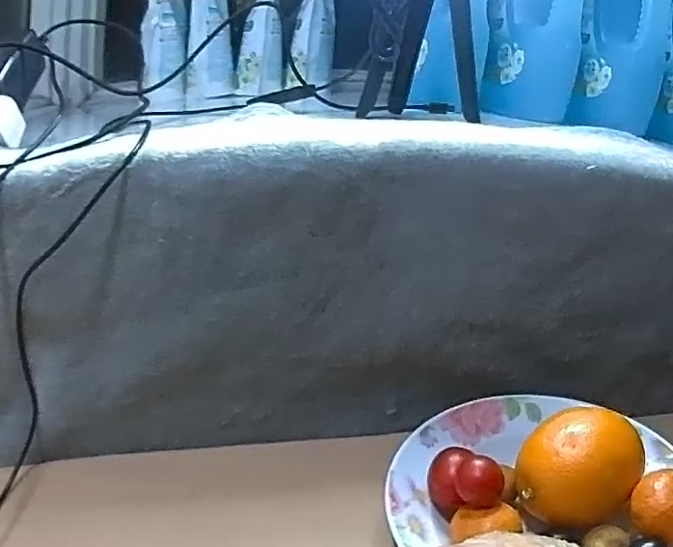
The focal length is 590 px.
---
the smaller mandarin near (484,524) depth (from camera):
0.26 m
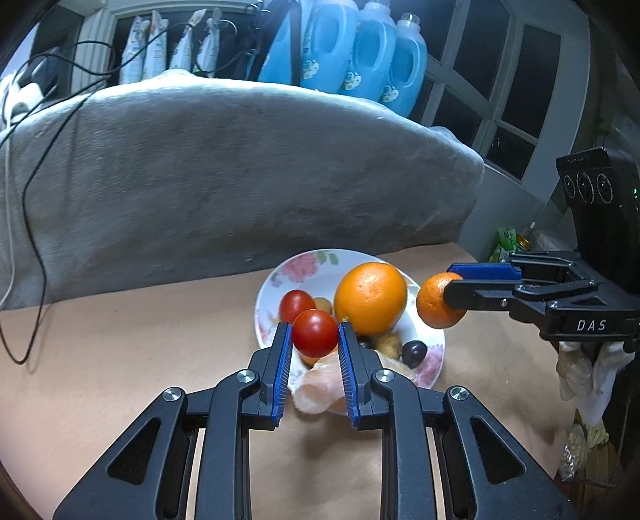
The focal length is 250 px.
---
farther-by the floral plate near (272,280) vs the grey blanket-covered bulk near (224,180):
0.04 m
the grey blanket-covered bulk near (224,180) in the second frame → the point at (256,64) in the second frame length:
0.24 m
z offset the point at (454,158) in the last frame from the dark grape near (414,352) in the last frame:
0.09 m
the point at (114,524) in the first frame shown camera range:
0.31 m
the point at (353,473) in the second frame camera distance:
0.13 m
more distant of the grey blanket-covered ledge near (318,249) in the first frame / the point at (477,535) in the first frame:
the grey blanket-covered ledge near (318,249) in the first frame
